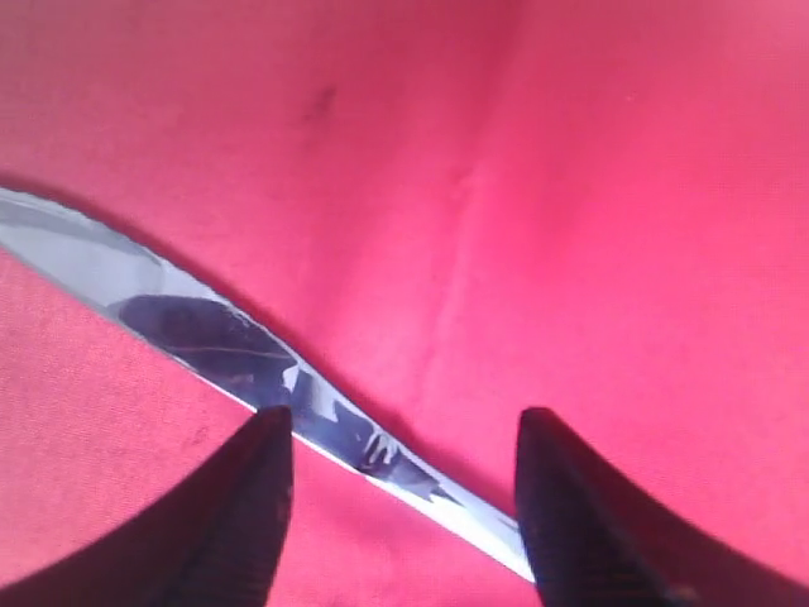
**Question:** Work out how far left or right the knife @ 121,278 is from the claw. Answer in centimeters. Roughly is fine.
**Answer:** 6 to the left

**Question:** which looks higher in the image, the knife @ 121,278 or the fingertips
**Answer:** the knife @ 121,278

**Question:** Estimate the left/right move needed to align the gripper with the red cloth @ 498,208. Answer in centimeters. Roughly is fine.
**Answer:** 2 to the right

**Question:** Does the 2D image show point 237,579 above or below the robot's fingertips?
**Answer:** below

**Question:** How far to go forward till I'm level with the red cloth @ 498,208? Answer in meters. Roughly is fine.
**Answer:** 0.05

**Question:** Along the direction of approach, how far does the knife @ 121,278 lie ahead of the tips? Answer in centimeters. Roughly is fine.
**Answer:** 3

